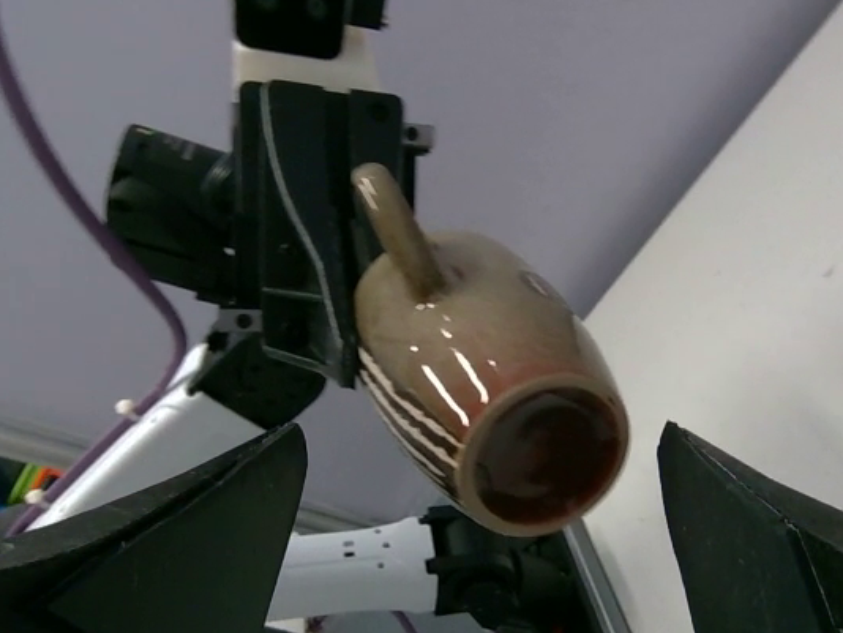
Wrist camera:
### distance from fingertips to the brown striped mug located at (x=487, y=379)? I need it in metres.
Something like 0.025 m.

